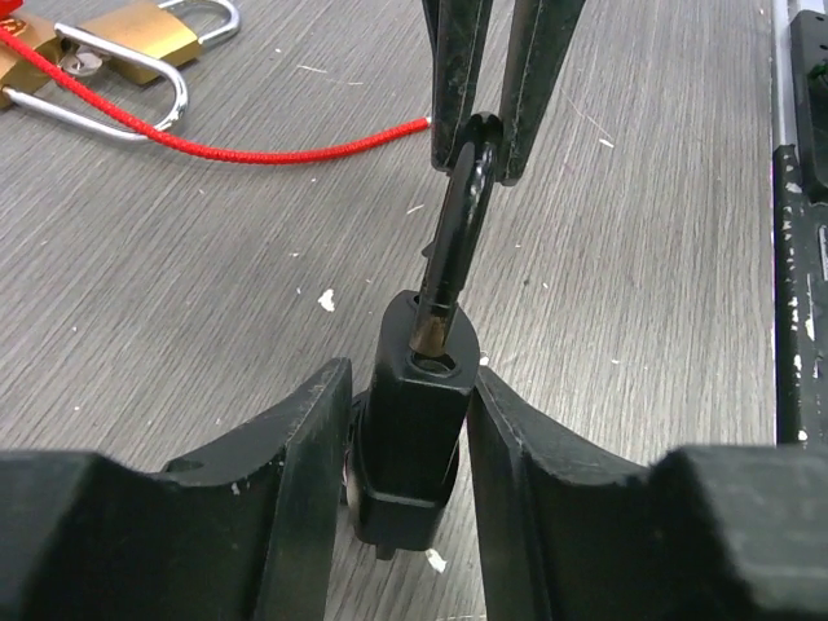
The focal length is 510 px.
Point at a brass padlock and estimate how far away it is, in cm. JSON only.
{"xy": [142, 26], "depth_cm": 25.9}
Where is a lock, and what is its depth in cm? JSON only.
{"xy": [23, 31], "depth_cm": 25.0}
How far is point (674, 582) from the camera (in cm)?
3.9
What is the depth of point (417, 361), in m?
0.112
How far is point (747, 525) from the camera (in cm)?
3.2
